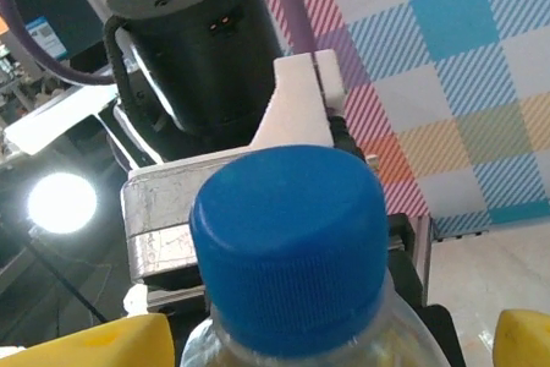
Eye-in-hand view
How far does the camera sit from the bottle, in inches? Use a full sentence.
As far as I can tell, the bottle is 2.7in from the camera.
